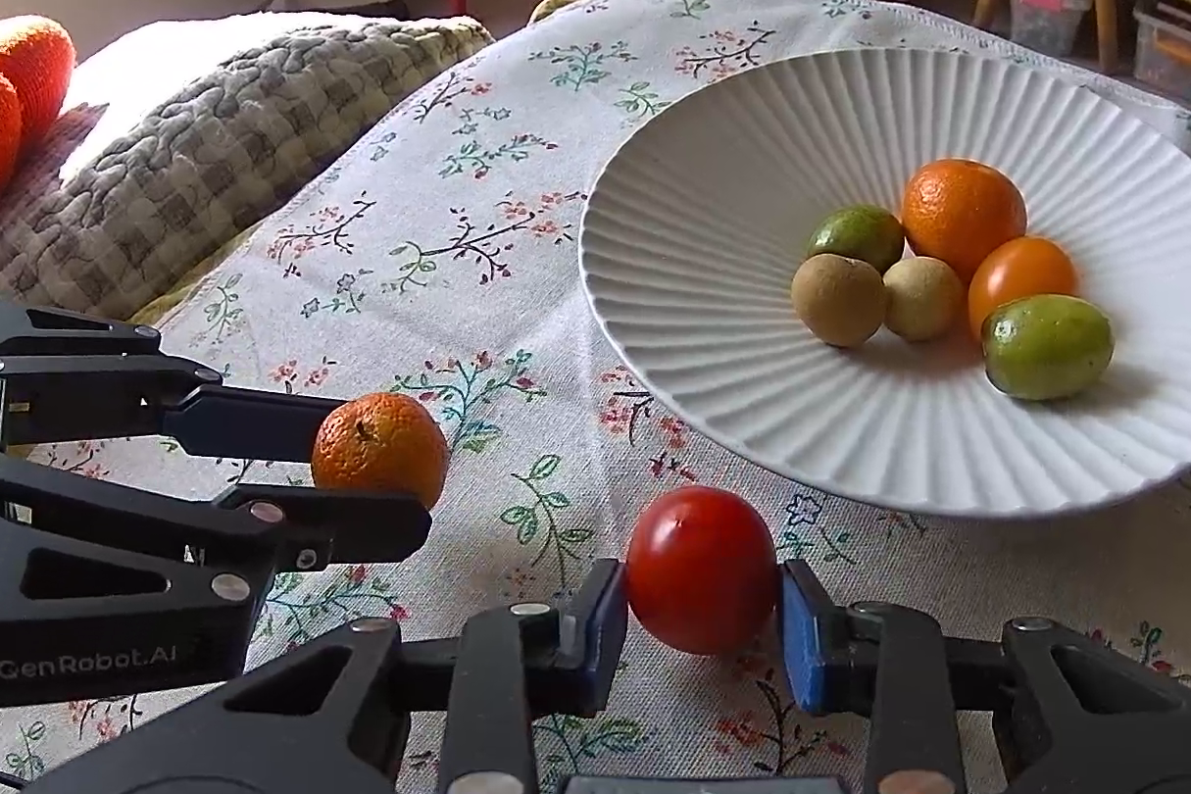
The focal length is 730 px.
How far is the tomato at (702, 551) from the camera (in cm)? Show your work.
Real size ≈ 3.2 cm
Opposite edges: (702, 486), (702, 654)
Size in pixels = 654 - 486 = 168 px
Distance = focal length × real size / size in pixels = 730 × 3.2 / 168 = 13.9 cm
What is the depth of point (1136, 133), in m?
0.22
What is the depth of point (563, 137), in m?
0.31
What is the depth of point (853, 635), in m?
0.10
